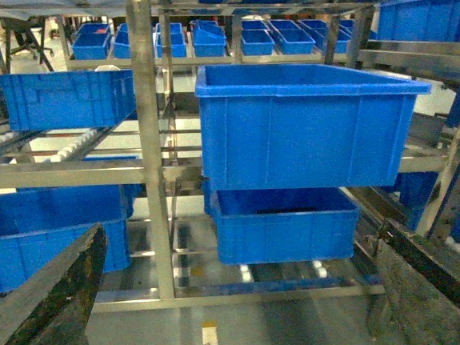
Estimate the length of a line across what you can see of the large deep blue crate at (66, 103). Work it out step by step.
Real span: about 15.6 cm
Edges: (65, 72), (68, 127)
Apparent span = sqrt((68 - 65)^2 + (127 - 72)^2) = 55 px
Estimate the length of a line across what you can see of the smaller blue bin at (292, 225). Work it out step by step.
Real span: about 41.6 cm
Edges: (216, 228), (355, 224)
Apparent span = sqrt((355 - 216)^2 + (228 - 224)^2) = 139 px
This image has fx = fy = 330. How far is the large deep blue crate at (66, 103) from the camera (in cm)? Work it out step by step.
Distance = focal length * real span / apparent span = 330 * 15.6 / 55 = 93.6 cm
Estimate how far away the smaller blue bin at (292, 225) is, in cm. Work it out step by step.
Distance = focal length * real span / apparent span = 330 * 41.6 / 139 = 98.8 cm
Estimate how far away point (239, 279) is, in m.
1.24
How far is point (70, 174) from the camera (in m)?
0.66
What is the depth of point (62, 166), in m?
0.67
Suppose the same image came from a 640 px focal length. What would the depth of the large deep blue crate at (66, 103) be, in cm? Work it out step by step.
Distance = focal length * real span / apparent span = 640 * 15.6 / 55 = 181.5 cm
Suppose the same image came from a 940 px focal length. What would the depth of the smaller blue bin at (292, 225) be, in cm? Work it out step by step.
Distance = focal length * real span / apparent span = 940 * 41.6 / 139 = 281.3 cm
